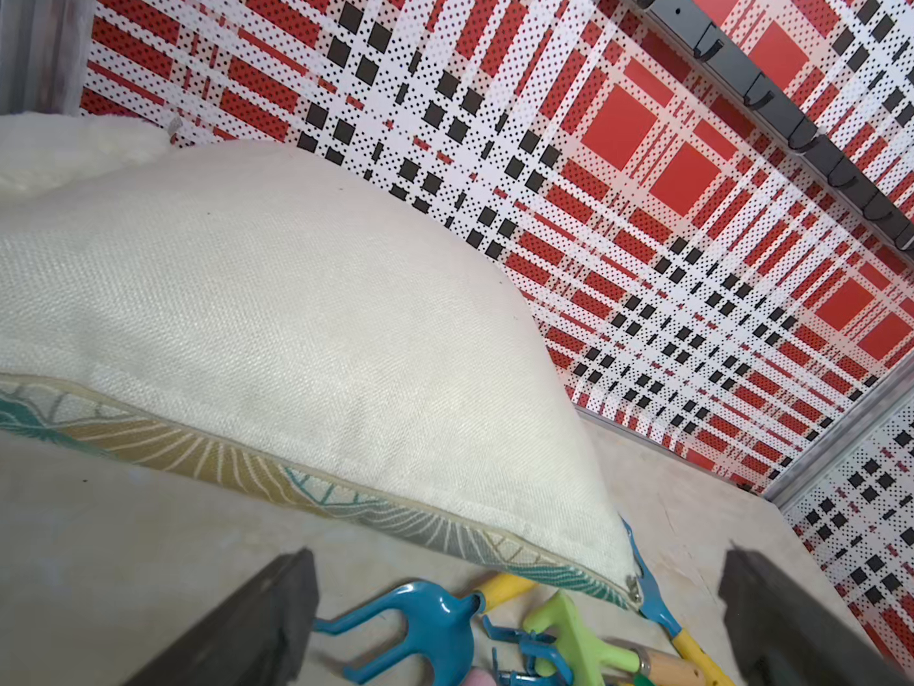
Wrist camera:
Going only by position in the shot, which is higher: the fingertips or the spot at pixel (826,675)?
the fingertips
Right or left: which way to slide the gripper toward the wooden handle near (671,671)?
right
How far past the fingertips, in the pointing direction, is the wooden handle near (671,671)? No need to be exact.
0.14 meters
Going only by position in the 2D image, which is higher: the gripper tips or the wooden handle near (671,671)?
the gripper tips
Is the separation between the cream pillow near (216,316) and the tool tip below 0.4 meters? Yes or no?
yes
